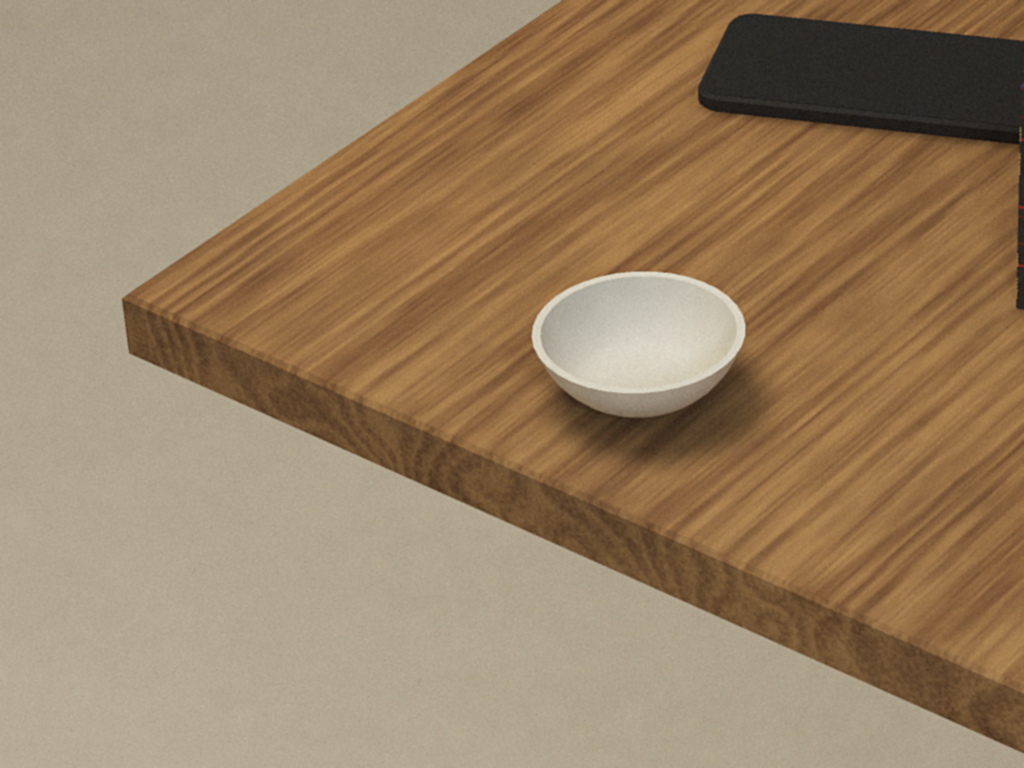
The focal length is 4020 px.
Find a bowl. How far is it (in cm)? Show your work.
Location: (639, 341)
Opposite edges: (533, 345), (741, 345)
Span in the image = 741 - 533 = 208 px
Physical span ≈ 7.6 cm
Depth = focal length × physical span / span in the image = 4020 × 7.6 / 208 = 146.9 cm
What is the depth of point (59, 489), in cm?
272.9
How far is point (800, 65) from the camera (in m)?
1.657
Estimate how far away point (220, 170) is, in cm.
305.1
